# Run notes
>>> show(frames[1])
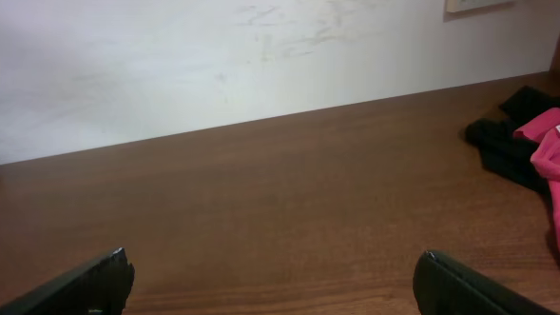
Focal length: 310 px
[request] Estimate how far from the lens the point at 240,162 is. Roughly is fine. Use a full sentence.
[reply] Along the camera's viewing axis, the point at 240,162 is 0.49 m out.
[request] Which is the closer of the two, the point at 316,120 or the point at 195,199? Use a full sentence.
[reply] Of the point at 316,120 and the point at 195,199, the one in front from the camera's view is the point at 195,199.
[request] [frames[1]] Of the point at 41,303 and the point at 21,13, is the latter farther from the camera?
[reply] Yes
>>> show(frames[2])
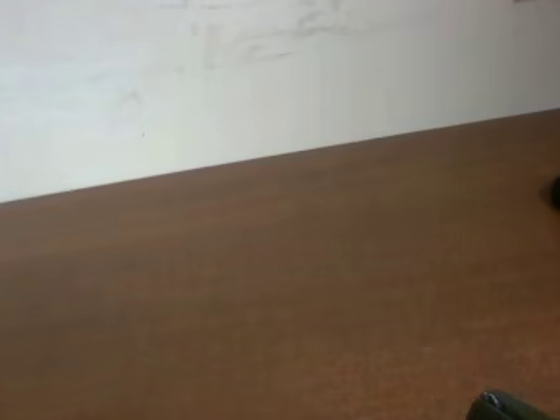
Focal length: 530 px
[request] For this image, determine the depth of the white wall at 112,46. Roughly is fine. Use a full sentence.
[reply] Relative to the camera, the white wall at 112,46 sits at a depth of 0.55 m.
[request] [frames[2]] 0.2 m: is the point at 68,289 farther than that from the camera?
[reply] Yes
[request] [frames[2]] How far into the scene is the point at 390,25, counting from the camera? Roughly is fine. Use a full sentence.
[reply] The camera is separated from the point at 390,25 by 0.58 m.
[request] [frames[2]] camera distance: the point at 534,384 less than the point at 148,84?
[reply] Yes
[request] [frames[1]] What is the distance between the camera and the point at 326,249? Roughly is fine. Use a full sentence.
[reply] The depth of the point at 326,249 is 0.32 m.
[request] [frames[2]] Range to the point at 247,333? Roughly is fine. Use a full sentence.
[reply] The point at 247,333 sits 0.36 m from the camera.
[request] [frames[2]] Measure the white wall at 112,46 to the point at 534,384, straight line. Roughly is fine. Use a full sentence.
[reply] The vector from the white wall at 112,46 to the point at 534,384 has a length of 0.48 m.
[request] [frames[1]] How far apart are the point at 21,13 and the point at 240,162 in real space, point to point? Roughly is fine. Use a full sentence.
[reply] The segment joining the point at 21,13 and the point at 240,162 has a length of 0.46 m.
